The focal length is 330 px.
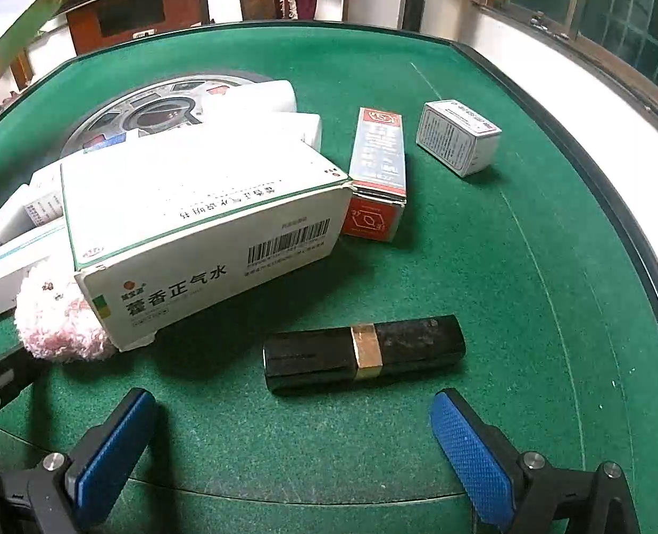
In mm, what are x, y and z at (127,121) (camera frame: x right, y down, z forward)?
(-166, -129, 222)

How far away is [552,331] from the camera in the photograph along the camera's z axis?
5.43 inches

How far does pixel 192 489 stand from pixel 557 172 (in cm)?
34.3

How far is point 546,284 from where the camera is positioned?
156 millimetres

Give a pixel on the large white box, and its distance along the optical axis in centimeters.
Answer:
(202, 223), 9.2 centimeters

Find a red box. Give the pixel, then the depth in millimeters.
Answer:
[378,175], 144 millimeters

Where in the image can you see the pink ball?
(56, 319)

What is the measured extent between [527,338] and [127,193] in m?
0.18

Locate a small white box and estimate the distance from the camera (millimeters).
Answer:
(458, 138), 188 millimeters

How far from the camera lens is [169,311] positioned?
106 mm

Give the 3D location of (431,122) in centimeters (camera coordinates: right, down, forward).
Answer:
(7.0, -9.7, 19.8)

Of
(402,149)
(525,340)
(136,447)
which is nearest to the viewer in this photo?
(136,447)

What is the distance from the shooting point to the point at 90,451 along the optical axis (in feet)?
0.19

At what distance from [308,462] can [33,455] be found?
0.12 m

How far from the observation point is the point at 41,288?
9.7 cm

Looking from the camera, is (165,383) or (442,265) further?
(442,265)

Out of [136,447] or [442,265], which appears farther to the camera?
[442,265]

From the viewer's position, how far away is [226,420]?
101mm

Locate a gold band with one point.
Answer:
(365, 353)

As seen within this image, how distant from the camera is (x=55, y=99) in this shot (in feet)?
0.96

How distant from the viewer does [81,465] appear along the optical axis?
5.1 centimetres
